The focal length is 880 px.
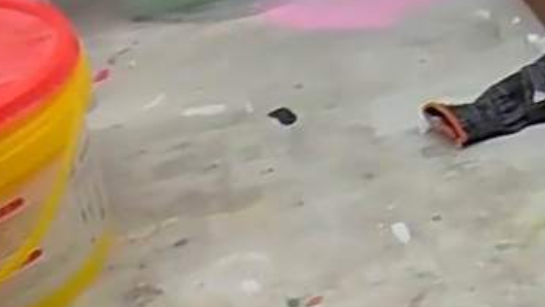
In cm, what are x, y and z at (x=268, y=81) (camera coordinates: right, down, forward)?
(-0.3, -6.6, 79.4)

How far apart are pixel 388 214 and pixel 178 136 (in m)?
0.21

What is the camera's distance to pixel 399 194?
64.8 centimetres

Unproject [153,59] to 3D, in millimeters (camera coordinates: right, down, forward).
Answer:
(-114, -92, 853)

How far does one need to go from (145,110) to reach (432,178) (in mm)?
269

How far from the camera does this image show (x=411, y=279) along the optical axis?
0.58 meters

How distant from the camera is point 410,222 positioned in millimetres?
622

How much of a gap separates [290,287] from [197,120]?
0.22 m

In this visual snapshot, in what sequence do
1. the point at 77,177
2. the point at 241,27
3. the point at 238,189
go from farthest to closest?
1. the point at 241,27
2. the point at 238,189
3. the point at 77,177

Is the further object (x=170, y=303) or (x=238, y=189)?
(x=238, y=189)

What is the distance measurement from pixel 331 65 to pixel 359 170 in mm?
157

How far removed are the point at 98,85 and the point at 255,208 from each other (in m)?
0.24

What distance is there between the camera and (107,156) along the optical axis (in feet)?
2.40

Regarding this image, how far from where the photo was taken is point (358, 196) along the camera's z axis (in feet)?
2.15

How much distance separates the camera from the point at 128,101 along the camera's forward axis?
2.614ft

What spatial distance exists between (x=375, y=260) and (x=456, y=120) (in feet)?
0.46

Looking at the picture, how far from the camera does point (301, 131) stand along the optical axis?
730 millimetres

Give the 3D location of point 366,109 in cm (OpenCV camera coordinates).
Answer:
(8.0, -3.7, 74.0)

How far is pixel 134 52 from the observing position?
0.87 m

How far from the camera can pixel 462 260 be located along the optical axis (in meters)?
0.58

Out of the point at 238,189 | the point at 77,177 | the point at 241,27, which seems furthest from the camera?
the point at 241,27
